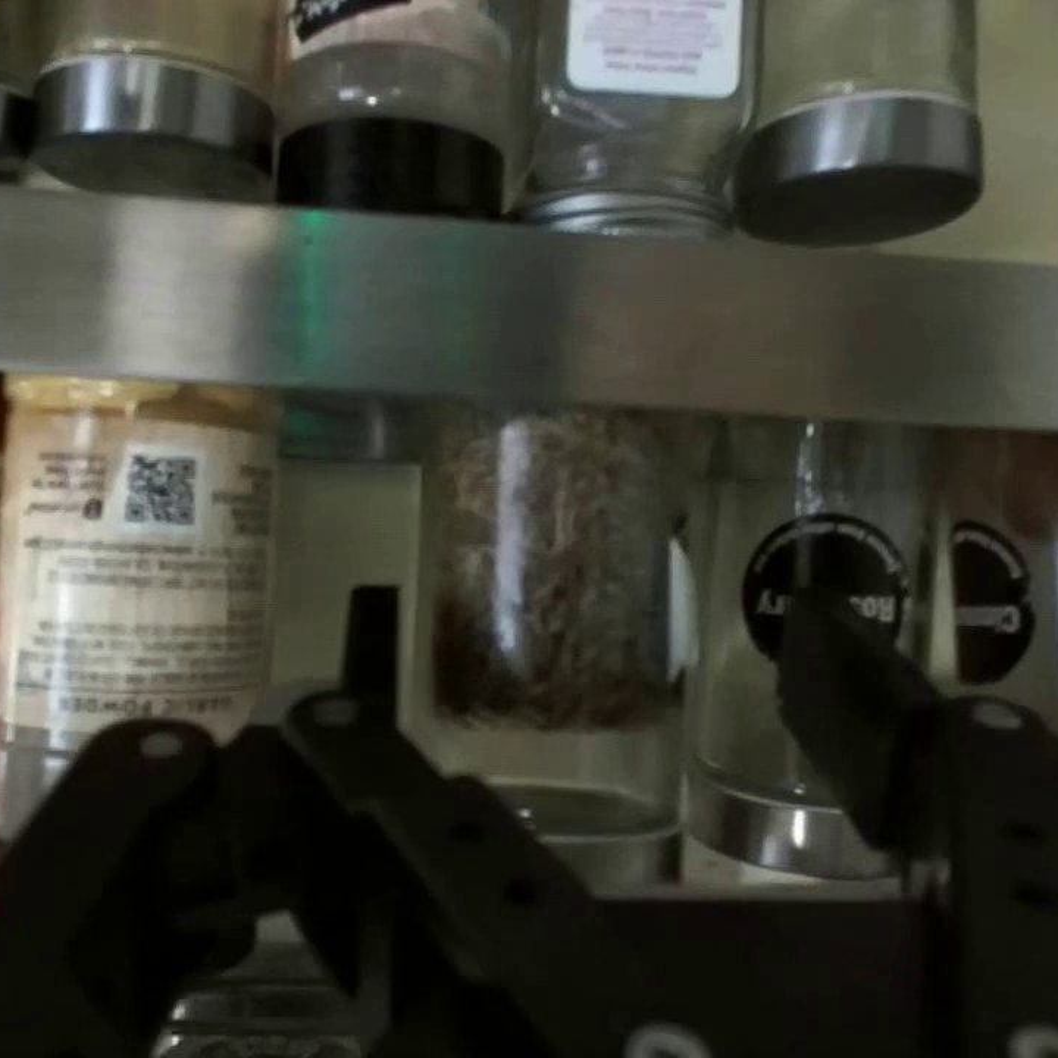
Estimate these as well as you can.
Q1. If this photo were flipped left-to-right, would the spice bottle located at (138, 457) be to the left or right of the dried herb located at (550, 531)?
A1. Right.

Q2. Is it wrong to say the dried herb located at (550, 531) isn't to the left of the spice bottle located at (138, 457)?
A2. No.

